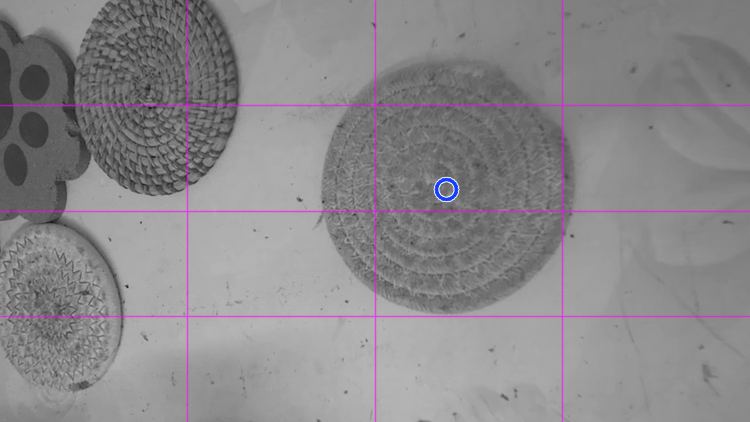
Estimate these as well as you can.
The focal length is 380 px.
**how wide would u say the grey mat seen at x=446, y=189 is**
Something like 0.109 m.

